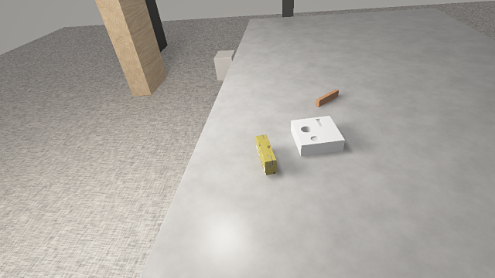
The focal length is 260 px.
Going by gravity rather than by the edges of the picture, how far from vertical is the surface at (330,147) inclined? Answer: 0°
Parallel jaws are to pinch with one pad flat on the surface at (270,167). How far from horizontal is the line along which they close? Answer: 0°
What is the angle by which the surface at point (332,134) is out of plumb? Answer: 90°
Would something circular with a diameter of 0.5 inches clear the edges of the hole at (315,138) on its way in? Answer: yep
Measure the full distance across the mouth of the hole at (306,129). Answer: 1.0 inches
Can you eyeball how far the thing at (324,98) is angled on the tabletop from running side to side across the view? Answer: 38°
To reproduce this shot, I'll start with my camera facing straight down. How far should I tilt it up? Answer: 52°
